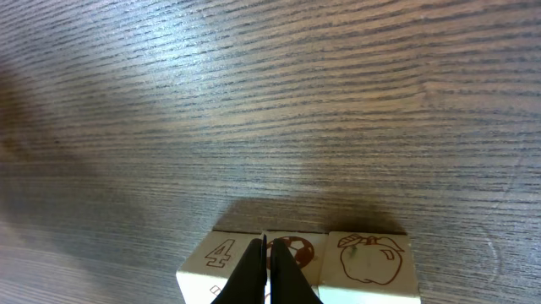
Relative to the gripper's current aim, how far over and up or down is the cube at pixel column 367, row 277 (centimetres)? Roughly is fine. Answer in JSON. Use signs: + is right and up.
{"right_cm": 3, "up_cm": 0}

